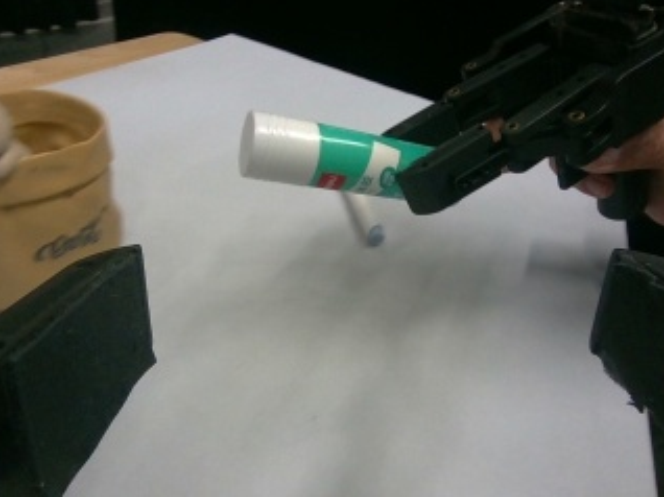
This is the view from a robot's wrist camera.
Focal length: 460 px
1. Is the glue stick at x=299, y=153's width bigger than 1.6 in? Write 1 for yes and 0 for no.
0
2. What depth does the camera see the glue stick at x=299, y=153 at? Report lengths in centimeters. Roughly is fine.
17 cm
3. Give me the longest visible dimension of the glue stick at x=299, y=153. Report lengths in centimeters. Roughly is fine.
6 cm
